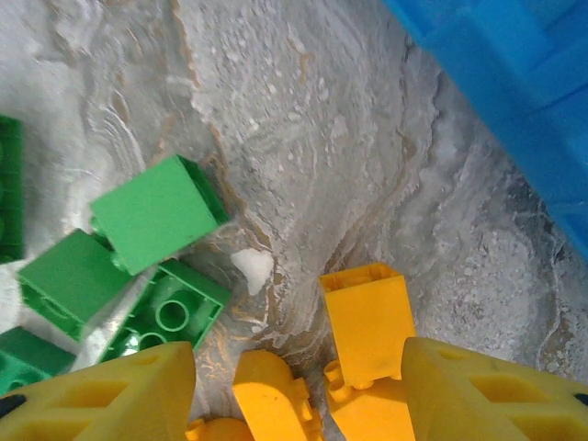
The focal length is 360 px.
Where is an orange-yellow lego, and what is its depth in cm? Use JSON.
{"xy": [366, 298], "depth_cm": 13.8}
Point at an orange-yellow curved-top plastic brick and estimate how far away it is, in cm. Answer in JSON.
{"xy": [272, 400], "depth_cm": 13.9}
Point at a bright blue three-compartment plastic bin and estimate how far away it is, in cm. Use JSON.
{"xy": [515, 54], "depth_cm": 10.9}
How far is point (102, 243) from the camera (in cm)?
15.6
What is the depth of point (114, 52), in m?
0.16
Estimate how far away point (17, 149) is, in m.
0.16
